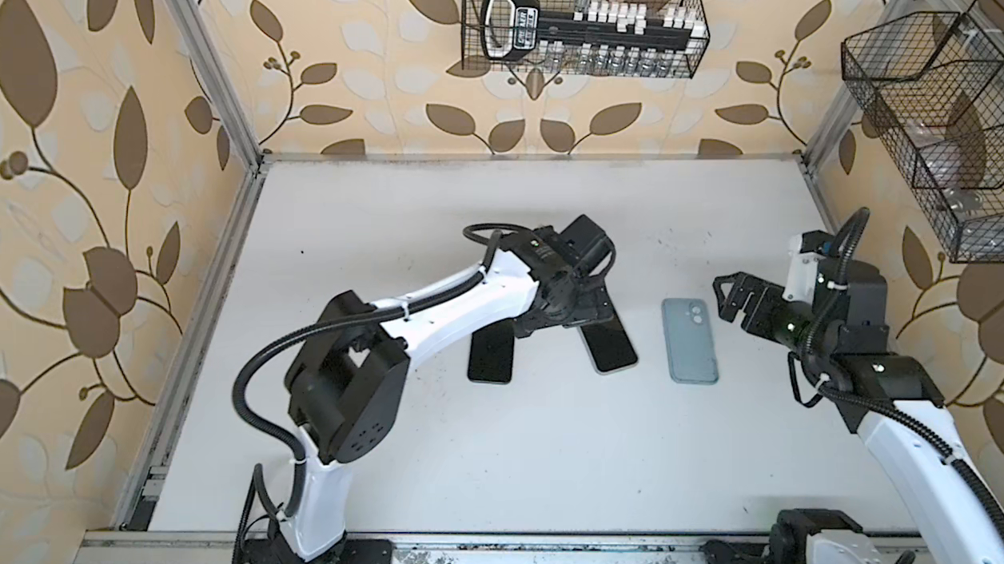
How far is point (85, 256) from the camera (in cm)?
78.2
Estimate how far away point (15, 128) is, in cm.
67.3
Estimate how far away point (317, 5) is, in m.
0.997
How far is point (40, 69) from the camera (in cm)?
72.4
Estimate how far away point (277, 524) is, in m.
0.653
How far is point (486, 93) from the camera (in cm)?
113.8
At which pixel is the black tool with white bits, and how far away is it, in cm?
(513, 23), 84.8 cm
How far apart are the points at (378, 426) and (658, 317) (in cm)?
60.6
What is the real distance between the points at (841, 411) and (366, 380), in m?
0.456
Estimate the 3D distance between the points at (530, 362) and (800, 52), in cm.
73.8
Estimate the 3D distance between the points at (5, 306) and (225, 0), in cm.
58.7
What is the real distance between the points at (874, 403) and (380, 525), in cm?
63.3
